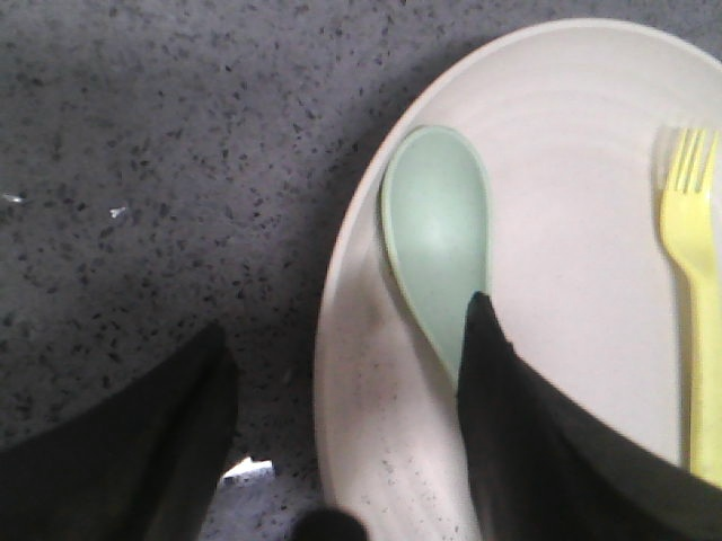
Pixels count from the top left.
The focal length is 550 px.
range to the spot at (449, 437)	17.9 cm
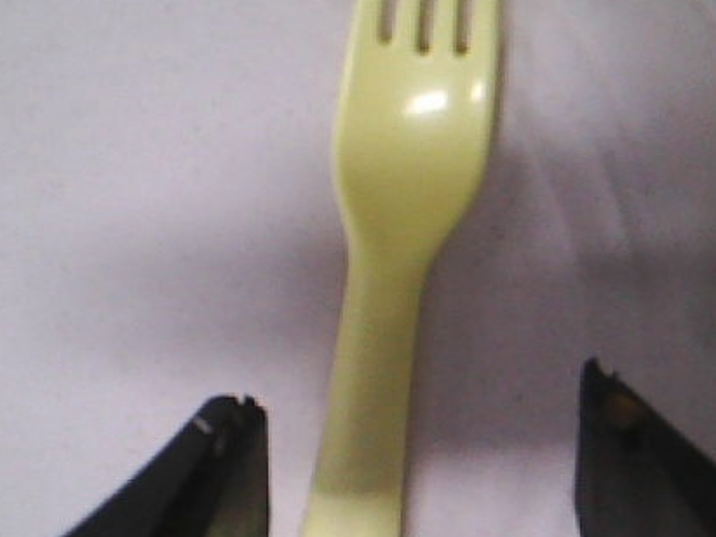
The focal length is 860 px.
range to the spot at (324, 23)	14.3 cm
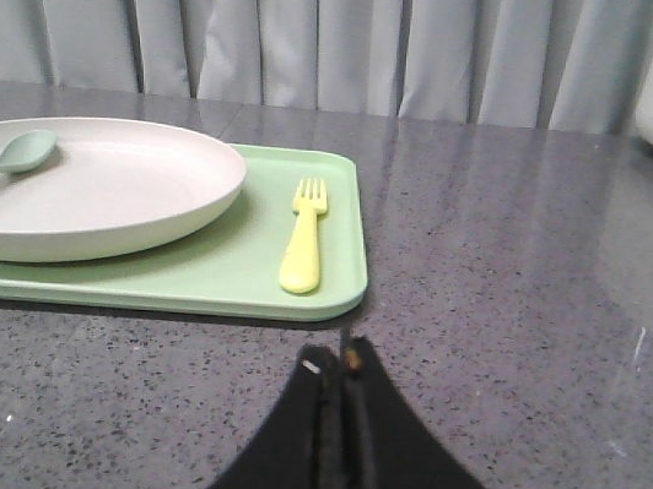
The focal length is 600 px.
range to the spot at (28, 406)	23.7 cm
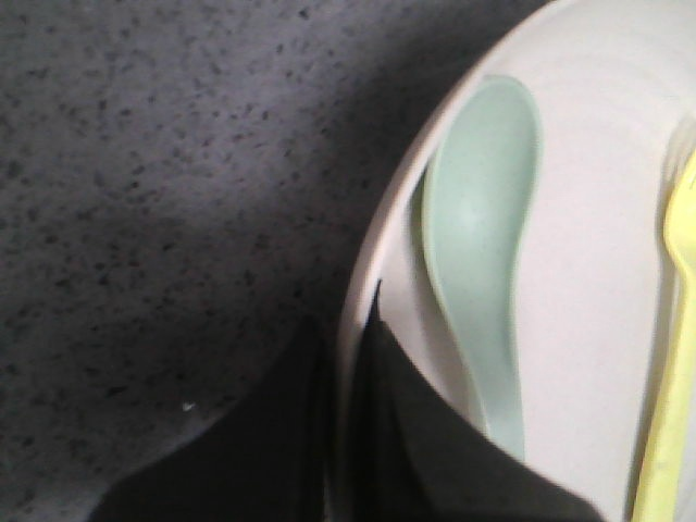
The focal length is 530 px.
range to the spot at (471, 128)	14.5 cm
